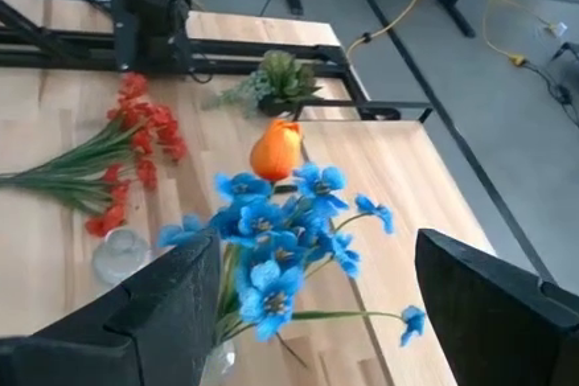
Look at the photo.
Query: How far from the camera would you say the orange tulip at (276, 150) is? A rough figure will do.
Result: 0.29 metres
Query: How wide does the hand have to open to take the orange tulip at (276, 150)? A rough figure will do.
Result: 0.03 metres
